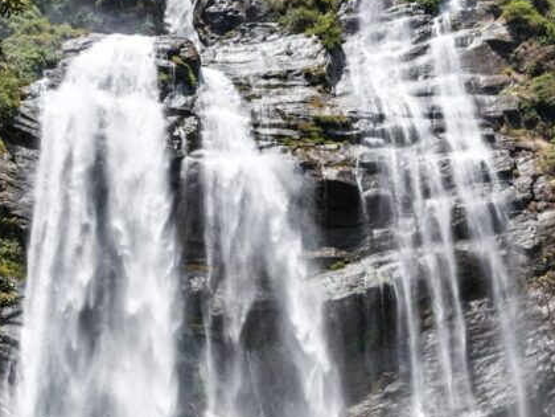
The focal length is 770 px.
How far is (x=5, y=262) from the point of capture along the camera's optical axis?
437 inches

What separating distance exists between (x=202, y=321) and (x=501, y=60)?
70.4 feet

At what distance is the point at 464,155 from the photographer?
3136 centimetres

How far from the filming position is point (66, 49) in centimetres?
3663

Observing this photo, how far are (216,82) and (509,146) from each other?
13183 mm

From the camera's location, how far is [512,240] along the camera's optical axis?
2869cm

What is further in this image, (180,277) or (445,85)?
(445,85)

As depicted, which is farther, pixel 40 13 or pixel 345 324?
pixel 40 13

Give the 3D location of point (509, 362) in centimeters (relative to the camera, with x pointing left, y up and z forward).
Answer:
(-783, -520, 2604)

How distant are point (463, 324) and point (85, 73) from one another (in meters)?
18.5

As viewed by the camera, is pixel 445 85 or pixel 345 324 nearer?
pixel 345 324

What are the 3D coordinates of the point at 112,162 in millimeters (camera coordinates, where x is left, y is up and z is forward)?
(6111, 1683, 28725)

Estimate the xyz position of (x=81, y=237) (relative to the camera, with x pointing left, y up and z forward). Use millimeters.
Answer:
(6811, -1027, 26653)

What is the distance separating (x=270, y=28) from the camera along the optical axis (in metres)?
41.7

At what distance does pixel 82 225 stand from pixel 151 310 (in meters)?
4.01

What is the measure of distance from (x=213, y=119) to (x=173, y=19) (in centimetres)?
1924

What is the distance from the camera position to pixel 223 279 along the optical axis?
27027mm

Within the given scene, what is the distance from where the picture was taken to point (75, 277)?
2565 centimetres

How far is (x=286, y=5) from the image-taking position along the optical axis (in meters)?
43.0

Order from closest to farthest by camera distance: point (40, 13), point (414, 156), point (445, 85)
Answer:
point (414, 156) → point (445, 85) → point (40, 13)

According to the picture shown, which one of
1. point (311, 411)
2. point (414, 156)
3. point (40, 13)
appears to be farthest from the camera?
point (40, 13)

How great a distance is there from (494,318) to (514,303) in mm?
914

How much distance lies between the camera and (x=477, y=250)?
28.3 meters
